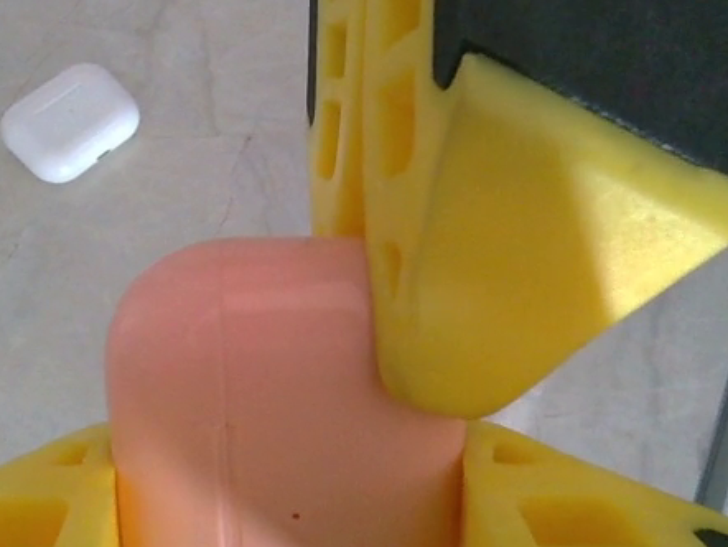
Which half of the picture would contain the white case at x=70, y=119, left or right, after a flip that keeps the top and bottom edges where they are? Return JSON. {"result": "right"}
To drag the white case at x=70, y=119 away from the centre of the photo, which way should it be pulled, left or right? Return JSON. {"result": "left"}
